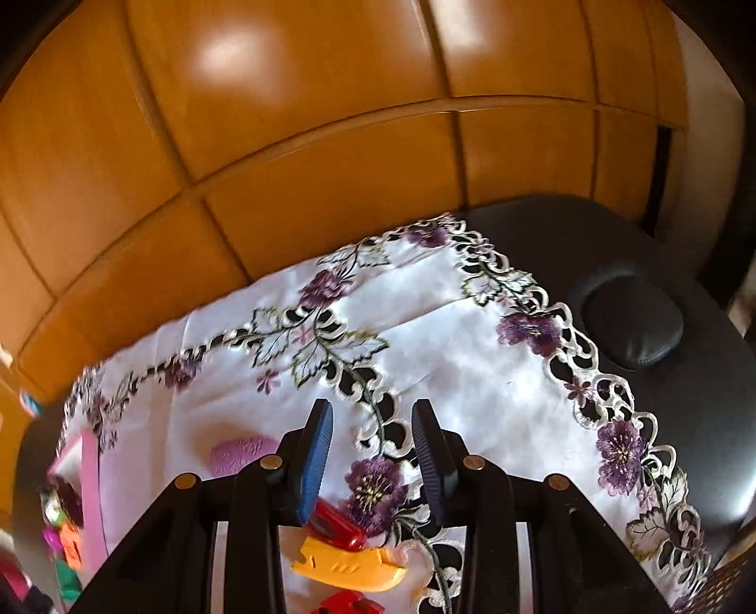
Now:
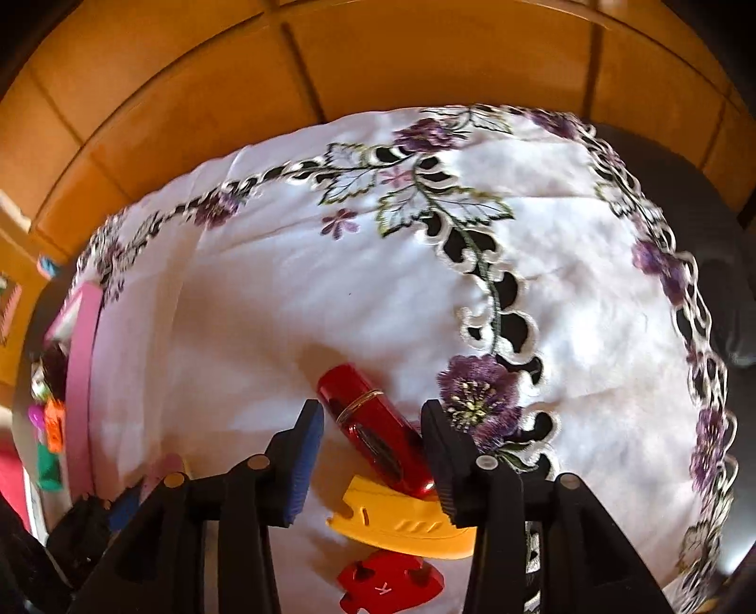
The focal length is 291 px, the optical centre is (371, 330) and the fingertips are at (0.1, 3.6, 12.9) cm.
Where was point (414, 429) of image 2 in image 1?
[337, 510]
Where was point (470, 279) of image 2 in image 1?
[359, 406]
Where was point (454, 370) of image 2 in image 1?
[355, 470]
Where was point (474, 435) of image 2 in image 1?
[376, 510]
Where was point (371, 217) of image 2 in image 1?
[288, 373]
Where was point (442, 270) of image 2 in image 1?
[339, 404]
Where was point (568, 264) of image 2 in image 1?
[434, 369]
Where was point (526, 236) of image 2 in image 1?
[398, 358]
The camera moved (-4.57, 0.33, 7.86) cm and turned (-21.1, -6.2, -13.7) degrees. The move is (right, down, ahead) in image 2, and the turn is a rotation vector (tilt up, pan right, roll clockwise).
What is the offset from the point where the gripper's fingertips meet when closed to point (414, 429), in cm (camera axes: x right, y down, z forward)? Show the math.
Same point in image 1: (337, 510)
Lens distortion: too large to triangulate
Depth by eye ≈ 11.9 cm
Right of the camera ≈ 1.8 cm
Down from the camera ≈ 4.2 cm
From the fingertips = (right, down, depth) − fingertips = (1.8, 4.2, 11.9) − (0.1, 3.6, 12.9) = (1.7, 0.6, -1.0) cm
Between the fingers? yes
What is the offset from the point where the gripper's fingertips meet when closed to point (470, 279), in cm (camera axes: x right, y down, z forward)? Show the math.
Same point in image 1: (359, 406)
Lens distortion: too large to triangulate
Depth by eye ≈ 15.9 cm
Right of the camera ≈ 5.7 cm
Down from the camera ≈ -2.9 cm
From the fingertips = (right, down, depth) − fingertips = (5.7, -2.9, 15.9) − (0.1, 3.6, 12.9) = (5.6, -6.5, 3.0) cm
Between the fingers? no
